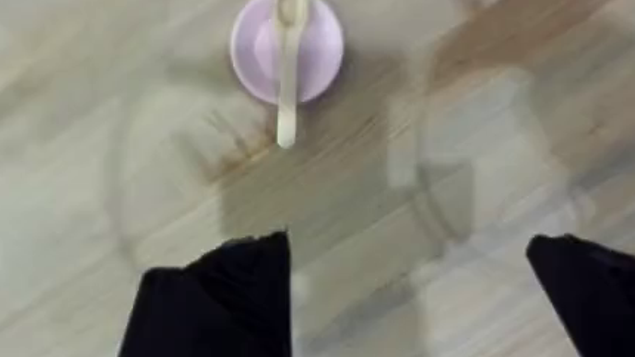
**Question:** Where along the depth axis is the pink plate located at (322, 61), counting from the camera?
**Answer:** Roughly 387 millimetres

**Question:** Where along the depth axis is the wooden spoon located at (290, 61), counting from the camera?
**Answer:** Roughly 387 millimetres

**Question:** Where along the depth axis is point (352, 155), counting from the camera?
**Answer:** Roughly 405 millimetres

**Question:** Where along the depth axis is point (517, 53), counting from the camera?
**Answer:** Roughly 408 millimetres

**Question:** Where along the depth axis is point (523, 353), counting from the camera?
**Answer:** Roughly 431 millimetres

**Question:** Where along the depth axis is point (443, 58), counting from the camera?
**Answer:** Roughly 404 millimetres

